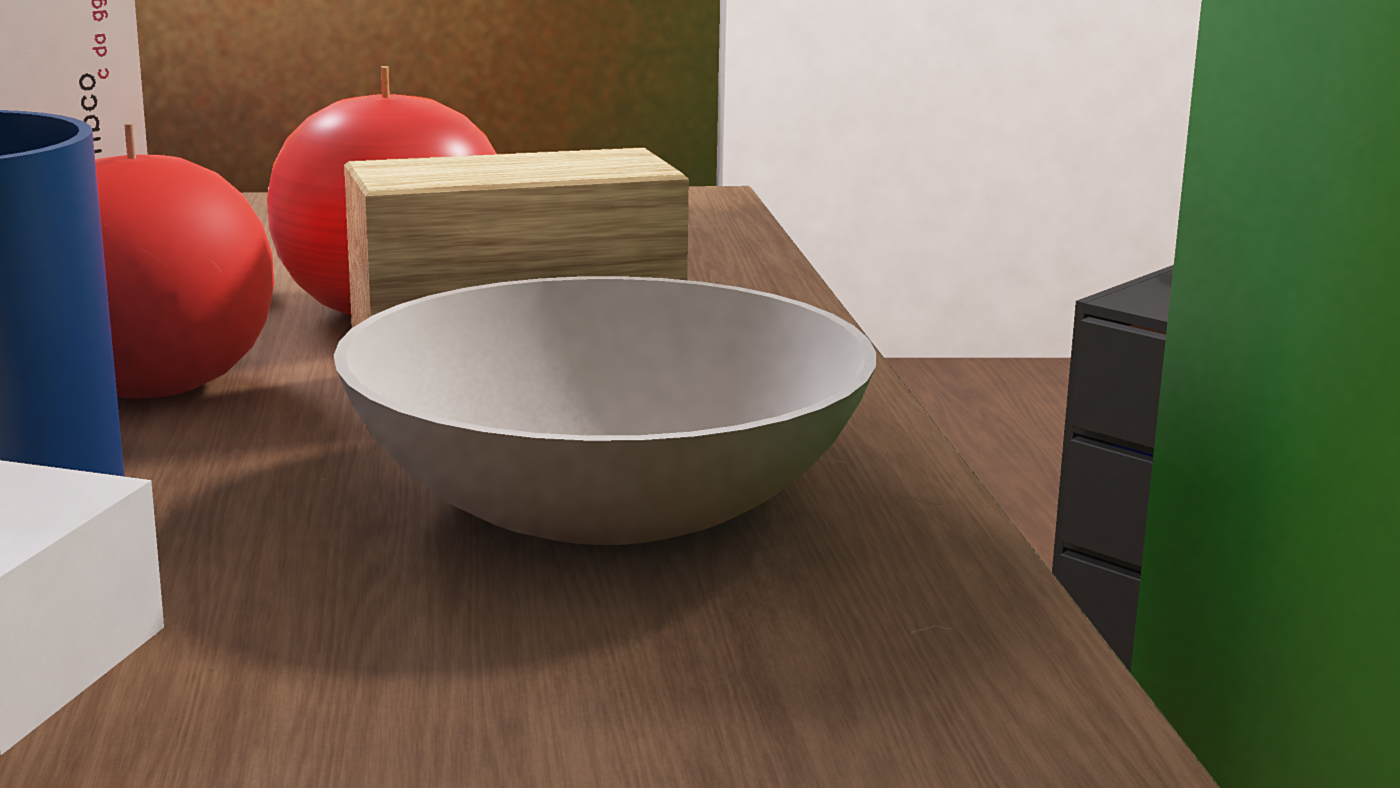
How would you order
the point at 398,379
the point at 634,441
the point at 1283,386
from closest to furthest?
the point at 634,441
the point at 398,379
the point at 1283,386

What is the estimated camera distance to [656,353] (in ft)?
1.71

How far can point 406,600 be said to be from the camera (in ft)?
1.36

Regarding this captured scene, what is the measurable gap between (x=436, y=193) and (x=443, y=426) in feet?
0.42

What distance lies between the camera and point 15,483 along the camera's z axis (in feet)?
1.27

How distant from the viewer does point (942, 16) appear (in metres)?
2.97

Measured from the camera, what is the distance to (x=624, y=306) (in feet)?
1.72

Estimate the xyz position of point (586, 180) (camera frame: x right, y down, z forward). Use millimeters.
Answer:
(-33, -63, 529)

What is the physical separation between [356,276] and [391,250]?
0.03m

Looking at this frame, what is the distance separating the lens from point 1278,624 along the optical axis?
0.80 m

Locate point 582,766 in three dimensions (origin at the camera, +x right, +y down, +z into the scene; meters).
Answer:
(-0.023, 0.072, 0.348)

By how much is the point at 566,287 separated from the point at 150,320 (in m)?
0.12

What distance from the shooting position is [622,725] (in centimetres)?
36.3

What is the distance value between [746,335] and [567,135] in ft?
1.67

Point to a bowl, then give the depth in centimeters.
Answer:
(605, 386), 51.8 centimeters

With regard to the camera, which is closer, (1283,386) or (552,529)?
(552,529)

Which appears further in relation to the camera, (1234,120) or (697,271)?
(1234,120)

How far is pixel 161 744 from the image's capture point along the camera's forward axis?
353mm
